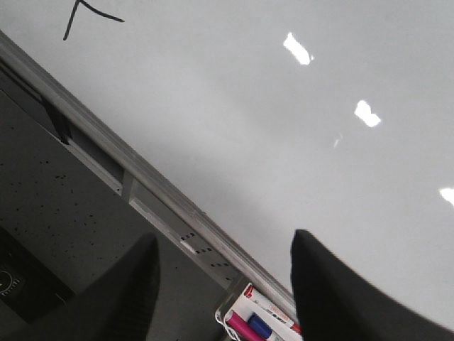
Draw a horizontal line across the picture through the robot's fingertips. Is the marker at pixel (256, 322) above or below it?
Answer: In the picture, the marker at pixel (256, 322) is below the robot's fingertips.
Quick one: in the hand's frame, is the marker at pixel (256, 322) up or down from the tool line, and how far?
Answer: Shift 28.5 cm down.
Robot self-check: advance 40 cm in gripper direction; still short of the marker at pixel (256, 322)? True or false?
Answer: false
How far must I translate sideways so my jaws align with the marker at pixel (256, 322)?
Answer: Around 3.8 cm right.
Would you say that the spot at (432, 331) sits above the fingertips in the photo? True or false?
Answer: False.
